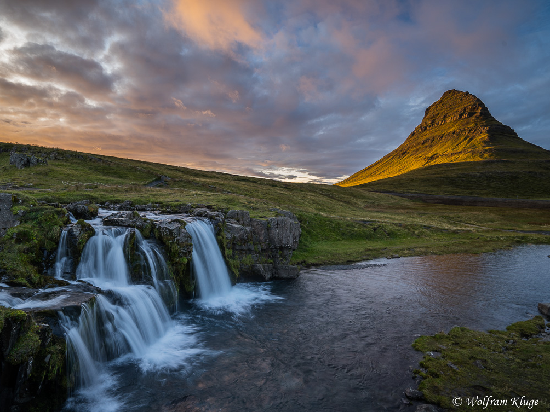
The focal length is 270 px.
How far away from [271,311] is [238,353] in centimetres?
532

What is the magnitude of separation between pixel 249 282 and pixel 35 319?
16.9 metres

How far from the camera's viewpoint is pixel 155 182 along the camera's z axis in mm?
59574

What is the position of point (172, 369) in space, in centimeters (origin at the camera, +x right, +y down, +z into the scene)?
(-461, 739, 1228)

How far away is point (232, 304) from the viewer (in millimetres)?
19850

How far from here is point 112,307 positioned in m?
13.4

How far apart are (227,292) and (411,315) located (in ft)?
44.1

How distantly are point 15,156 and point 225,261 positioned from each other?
51.6 meters

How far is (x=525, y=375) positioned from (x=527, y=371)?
0.44 m

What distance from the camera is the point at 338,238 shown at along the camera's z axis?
136 feet

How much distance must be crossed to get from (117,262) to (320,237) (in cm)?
2901

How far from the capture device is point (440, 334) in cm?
1462

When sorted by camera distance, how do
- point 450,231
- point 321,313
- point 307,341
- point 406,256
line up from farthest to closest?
point 450,231, point 406,256, point 321,313, point 307,341

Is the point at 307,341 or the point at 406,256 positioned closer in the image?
the point at 307,341

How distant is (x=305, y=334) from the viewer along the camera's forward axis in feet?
50.5

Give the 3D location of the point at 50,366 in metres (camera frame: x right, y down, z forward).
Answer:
(-7.55, 5.40, 9.10)

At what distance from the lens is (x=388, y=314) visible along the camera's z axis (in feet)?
57.3

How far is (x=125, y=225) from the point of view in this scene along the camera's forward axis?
1875cm

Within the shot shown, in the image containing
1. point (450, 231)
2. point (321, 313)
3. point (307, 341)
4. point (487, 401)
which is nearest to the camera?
point (487, 401)

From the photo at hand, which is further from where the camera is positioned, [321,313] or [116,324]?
[321,313]

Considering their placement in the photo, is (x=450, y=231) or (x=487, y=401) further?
(x=450, y=231)

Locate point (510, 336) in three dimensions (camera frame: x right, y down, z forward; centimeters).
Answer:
(1224, 681, 1423)

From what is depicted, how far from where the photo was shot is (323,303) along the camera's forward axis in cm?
1963
